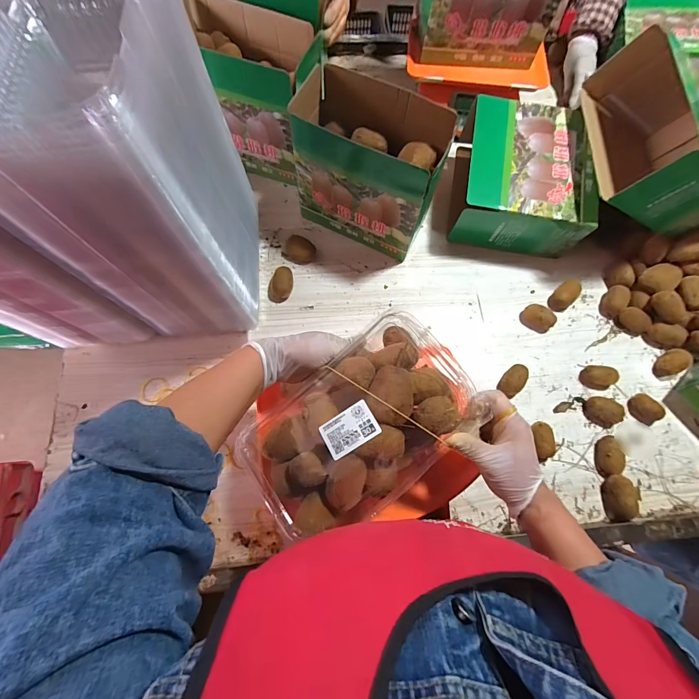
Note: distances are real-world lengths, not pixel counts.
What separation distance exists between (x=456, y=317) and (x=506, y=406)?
33.5 centimetres

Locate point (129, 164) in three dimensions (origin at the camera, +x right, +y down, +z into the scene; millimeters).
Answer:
(-175, -147, 276)

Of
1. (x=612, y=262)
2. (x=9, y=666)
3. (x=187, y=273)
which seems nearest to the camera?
(x=9, y=666)

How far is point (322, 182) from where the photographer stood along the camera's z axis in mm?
611

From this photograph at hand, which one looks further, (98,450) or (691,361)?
(691,361)

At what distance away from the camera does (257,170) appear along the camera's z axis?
73.5cm

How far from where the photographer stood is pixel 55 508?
228 mm

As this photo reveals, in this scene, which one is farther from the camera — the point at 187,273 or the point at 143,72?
the point at 187,273

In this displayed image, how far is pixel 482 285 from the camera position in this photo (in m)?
0.709

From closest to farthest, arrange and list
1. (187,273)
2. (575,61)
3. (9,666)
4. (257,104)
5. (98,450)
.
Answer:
(9,666), (98,450), (187,273), (257,104), (575,61)

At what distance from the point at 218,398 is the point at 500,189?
0.591 m

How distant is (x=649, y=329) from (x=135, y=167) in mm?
858

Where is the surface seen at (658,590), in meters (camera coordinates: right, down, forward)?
(0.279, 0.217, 0.314)

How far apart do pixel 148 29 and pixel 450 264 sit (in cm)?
57.6

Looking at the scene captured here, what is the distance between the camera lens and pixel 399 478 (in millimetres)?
388

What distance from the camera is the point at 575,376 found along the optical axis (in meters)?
0.653

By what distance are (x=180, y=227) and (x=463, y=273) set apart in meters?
0.546

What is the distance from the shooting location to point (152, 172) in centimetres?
29.2

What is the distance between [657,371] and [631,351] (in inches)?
2.05

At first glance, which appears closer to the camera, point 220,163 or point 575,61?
point 220,163

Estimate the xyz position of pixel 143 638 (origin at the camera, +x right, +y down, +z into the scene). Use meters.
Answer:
(-0.111, 0.155, 0.187)

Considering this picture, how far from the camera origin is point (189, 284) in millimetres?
458

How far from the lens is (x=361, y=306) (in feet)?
2.222
